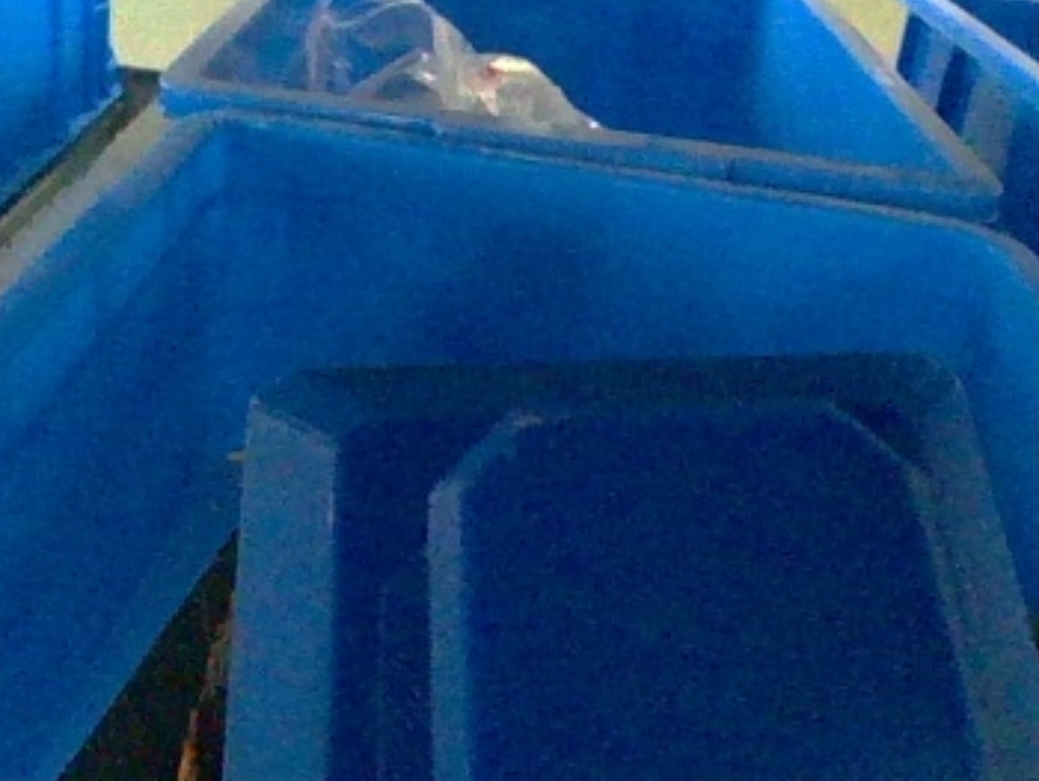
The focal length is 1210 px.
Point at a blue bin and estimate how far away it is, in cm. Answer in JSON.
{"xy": [740, 81], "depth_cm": 88.9}
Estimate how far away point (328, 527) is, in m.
0.065
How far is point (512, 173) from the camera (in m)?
0.465
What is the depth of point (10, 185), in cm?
75.7
